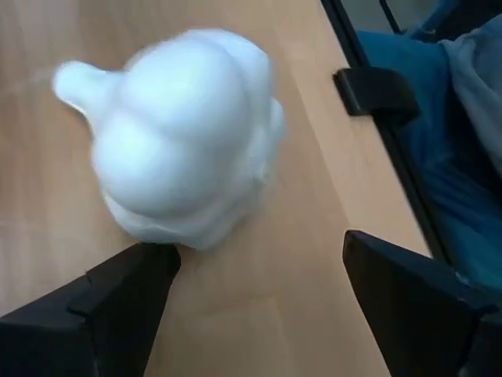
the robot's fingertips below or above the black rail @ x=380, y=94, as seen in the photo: below
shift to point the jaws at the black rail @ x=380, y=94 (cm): 6.8 to the right / 4.3 up
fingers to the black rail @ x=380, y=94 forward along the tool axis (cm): 8.1
